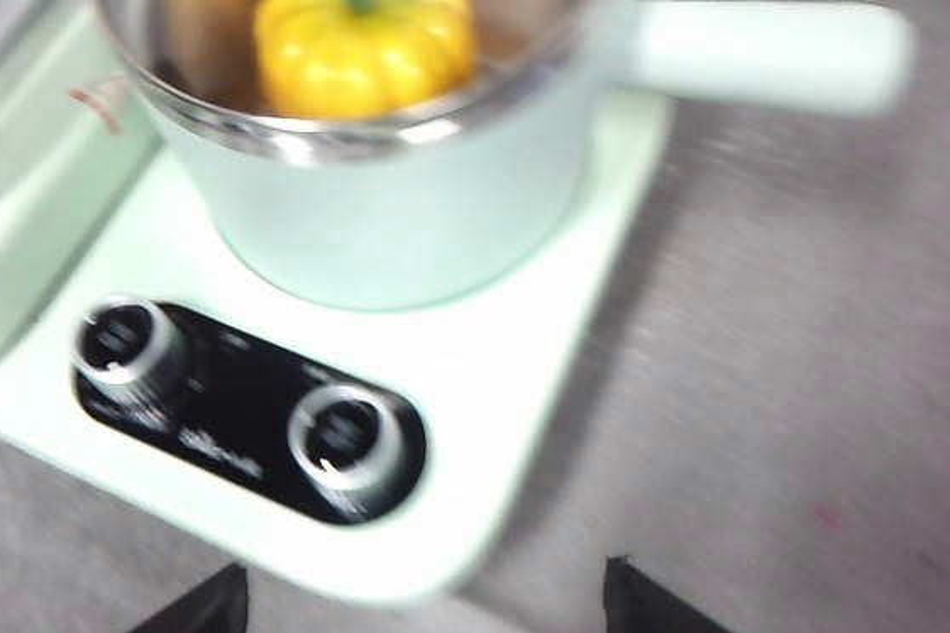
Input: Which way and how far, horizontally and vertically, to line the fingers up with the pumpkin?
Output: 21 millimetres left; 89 millimetres up
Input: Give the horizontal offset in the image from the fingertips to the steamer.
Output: 9 millimetres left
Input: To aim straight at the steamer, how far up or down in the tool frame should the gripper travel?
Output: 44 millimetres up
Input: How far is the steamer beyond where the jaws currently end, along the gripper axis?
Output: Roughly 123 millimetres
